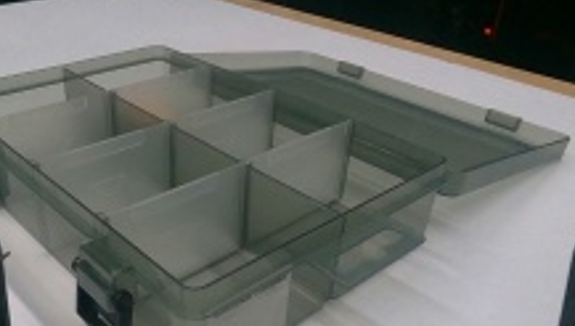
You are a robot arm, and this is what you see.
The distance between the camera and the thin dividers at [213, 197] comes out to 210 millimetres.
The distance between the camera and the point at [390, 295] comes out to 222 millimetres.
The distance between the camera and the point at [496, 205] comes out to 294 millimetres.
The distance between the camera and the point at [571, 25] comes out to 1782 millimetres.
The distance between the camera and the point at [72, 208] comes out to 185 millimetres.
